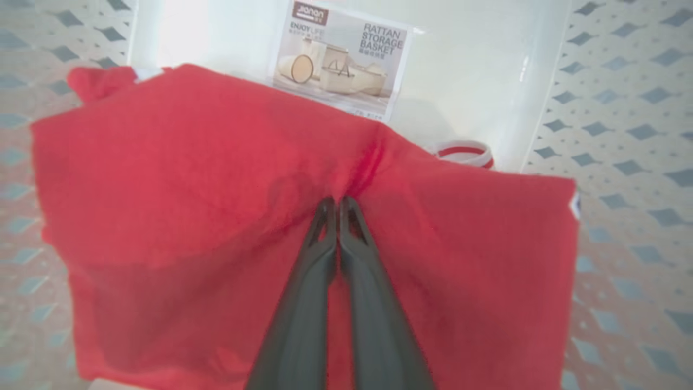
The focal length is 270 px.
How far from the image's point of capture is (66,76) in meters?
0.095

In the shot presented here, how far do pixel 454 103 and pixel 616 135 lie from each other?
6.4cm

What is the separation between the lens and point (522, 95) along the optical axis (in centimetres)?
12.2

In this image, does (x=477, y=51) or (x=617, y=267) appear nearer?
(x=617, y=267)

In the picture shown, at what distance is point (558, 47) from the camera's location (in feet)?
0.356

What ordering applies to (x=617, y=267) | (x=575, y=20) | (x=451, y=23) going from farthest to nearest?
(x=451, y=23)
(x=575, y=20)
(x=617, y=267)

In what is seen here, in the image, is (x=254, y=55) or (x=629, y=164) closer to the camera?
(x=629, y=164)

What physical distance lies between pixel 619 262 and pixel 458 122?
8.4 centimetres

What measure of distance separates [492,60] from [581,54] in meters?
0.036

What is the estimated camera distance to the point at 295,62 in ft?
0.412

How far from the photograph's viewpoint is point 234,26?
0.121m

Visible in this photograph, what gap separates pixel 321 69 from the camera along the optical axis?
12.7cm

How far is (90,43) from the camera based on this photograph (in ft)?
0.328

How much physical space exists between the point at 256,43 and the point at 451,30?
9.3 cm

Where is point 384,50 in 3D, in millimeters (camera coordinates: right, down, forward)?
(18, -65, 126)

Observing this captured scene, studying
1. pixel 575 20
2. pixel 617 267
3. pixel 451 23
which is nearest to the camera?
pixel 617 267

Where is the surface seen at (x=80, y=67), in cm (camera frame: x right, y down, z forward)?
(-10.6, -4.7, 9.9)

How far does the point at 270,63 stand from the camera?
0.125 meters

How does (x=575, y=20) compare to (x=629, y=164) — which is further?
(x=575, y=20)

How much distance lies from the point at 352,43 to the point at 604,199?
0.117 metres

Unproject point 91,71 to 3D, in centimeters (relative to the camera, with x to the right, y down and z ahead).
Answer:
(-10.4, -4.7, 10.2)

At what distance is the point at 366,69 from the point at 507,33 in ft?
0.227

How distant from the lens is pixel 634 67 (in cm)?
8.1
